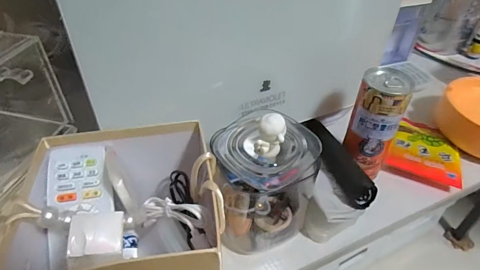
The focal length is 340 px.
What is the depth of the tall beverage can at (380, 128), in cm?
38.5
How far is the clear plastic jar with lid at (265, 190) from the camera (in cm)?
33.0
